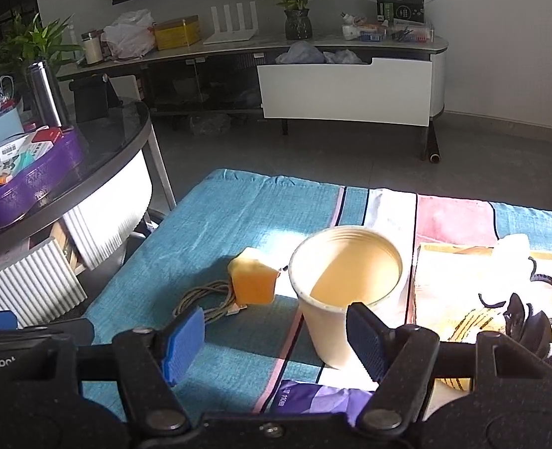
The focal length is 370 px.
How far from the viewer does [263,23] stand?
56.90 inches

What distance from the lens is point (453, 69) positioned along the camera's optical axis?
1349 mm

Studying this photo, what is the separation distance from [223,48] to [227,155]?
0.443 metres

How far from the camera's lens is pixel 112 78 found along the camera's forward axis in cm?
144.0

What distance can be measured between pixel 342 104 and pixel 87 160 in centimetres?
86.4

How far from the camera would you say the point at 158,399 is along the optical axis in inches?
2.42

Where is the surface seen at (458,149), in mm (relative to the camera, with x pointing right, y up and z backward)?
(736, 303, -1352)

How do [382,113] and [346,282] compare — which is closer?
[346,282]

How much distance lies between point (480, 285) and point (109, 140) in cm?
66.5

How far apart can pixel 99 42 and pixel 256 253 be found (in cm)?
166.1

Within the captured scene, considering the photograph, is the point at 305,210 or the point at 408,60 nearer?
the point at 305,210

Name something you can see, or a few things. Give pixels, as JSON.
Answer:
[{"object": "cup", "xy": [348, 297]}]

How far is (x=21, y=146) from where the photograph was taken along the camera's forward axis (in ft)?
1.851

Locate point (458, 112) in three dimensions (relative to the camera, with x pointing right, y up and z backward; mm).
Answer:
(809, 493, -1455)

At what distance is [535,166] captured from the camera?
120.1 centimetres

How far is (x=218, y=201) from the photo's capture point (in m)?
0.538

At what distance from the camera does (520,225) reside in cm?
41.8

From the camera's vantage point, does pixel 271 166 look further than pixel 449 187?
Yes
